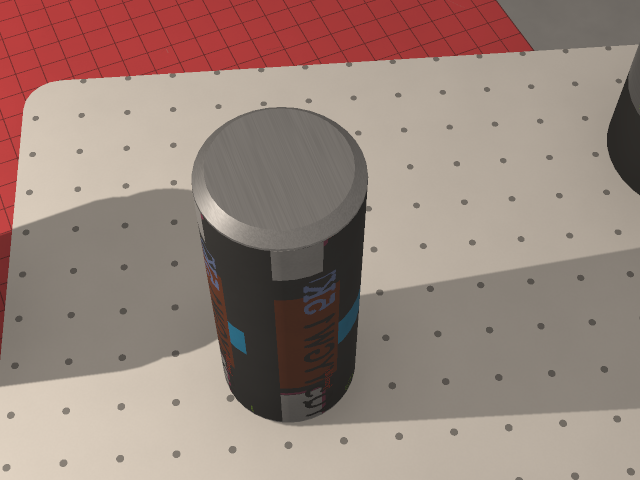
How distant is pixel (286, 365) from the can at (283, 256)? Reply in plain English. My estimate is 71 millimeters.
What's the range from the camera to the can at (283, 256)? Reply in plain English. About 298 millimeters.
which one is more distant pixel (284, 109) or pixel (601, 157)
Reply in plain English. I'd go with pixel (601, 157).
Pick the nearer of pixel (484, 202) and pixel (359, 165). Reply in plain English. Pixel (359, 165) is closer to the camera.
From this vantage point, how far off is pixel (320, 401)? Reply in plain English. Approximately 391 millimeters.
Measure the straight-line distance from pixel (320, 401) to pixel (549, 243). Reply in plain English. roughly 131 millimeters
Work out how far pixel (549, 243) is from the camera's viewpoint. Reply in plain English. It's roughly 451 millimeters from the lens.
